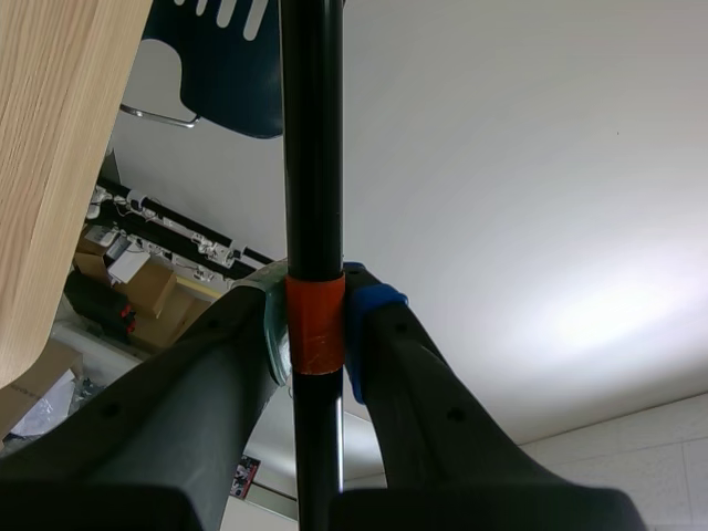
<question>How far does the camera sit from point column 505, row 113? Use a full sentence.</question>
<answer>Point column 505, row 113 appears at a camera distance of 1.046 metres.</answer>
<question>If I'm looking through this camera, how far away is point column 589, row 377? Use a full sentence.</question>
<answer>The camera depth at point column 589, row 377 is 1.710 metres.</answer>
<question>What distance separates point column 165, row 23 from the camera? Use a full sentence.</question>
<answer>In camera coordinates, point column 165, row 23 has a depth of 0.836 metres.</answer>
